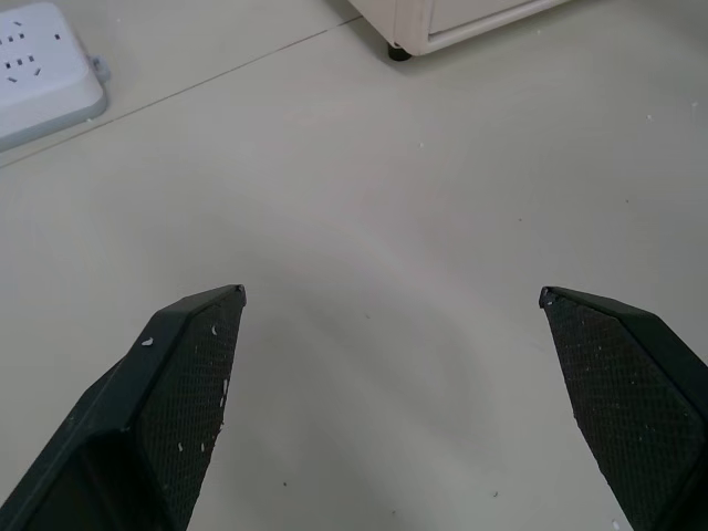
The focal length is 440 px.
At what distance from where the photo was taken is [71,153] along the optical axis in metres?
0.26

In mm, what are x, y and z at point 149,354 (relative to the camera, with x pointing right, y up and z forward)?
(-31, -14, 67)

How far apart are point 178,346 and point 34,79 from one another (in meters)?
0.28

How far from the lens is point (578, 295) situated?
9.0 cm

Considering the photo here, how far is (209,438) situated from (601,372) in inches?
2.82

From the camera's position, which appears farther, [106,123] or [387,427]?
[106,123]

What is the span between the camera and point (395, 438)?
160 mm

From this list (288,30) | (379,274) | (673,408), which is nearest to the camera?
(673,408)

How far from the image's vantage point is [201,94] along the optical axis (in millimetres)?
277

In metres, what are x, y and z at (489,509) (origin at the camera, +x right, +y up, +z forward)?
(0.043, -0.077, 0.137)

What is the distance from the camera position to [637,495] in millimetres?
68

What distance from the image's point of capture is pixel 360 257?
0.695 ft

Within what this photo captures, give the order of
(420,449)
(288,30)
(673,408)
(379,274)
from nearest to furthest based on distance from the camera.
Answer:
(673,408), (420,449), (379,274), (288,30)

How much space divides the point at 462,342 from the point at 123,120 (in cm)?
24.1

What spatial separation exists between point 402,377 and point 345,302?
4.2cm

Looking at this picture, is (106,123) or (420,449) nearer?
(420,449)

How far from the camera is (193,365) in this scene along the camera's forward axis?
0.07 metres

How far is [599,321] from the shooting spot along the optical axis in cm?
8.0

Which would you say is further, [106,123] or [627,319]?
[106,123]

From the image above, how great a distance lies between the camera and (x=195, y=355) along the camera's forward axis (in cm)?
7.4

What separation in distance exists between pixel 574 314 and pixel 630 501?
3.4 centimetres

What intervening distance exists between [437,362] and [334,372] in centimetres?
4.3

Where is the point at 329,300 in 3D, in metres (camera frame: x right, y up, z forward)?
(-0.011, -0.015, 0.197)
